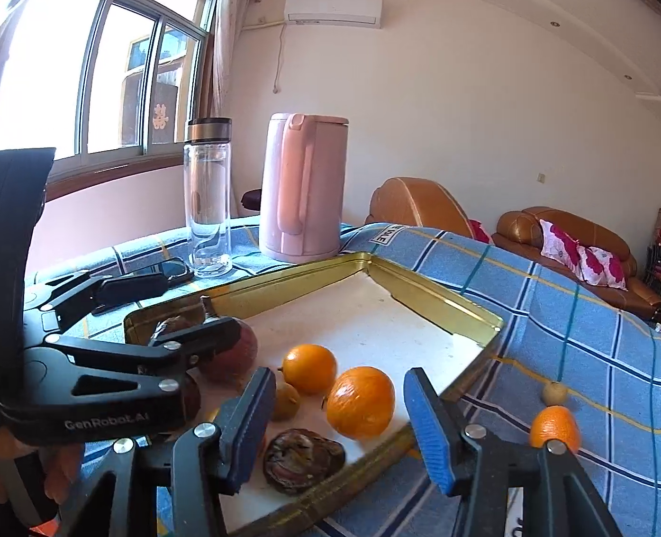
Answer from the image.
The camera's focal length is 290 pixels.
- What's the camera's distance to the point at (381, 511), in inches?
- Approximately 4.7 inches
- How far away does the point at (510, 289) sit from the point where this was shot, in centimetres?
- Approximately 33.5 centimetres
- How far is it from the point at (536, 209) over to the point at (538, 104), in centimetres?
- Approximately 106.9 centimetres
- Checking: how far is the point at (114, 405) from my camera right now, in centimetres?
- Approximately 7.4 centimetres
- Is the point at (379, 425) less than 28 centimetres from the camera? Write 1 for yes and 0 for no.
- 1
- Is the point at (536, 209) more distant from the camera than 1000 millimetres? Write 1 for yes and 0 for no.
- 1
